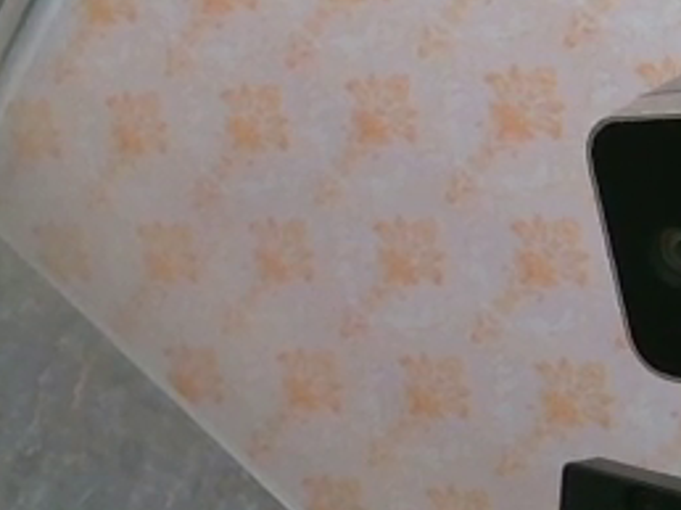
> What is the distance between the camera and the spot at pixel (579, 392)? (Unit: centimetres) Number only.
65.8
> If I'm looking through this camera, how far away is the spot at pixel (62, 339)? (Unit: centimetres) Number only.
67.6
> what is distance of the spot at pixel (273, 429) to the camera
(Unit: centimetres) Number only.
75.8
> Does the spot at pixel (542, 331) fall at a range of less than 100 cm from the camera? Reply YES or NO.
YES.
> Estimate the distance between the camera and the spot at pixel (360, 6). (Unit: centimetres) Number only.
67.8
